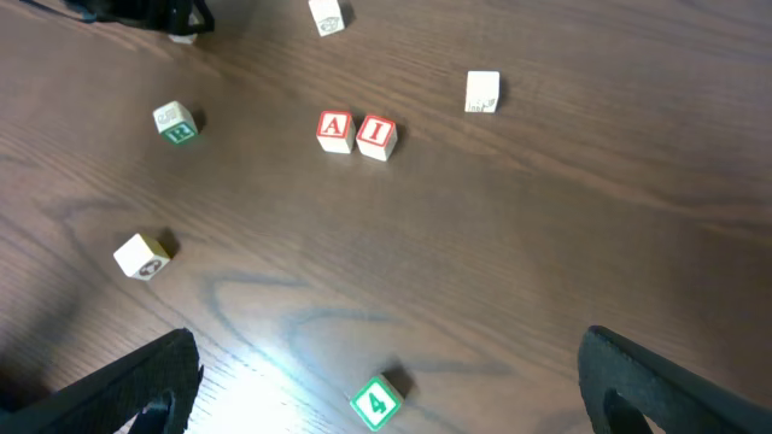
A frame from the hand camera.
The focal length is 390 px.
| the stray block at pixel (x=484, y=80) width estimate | 0.030 m. |
